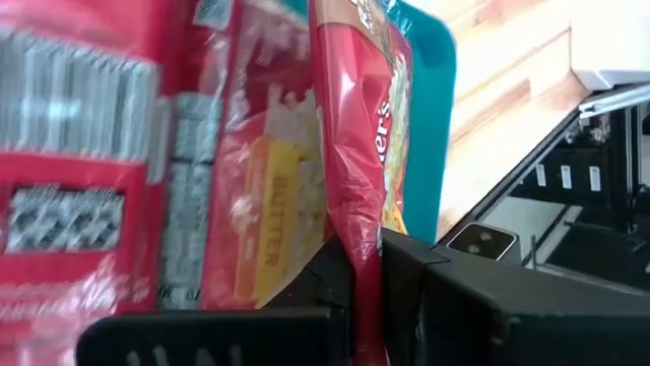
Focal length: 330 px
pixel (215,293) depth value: 128 millimetres
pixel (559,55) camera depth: 397 millimetres
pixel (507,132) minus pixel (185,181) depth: 219 millimetres
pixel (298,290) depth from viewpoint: 67 millimetres
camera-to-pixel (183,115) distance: 125 millimetres
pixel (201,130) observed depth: 127 millimetres
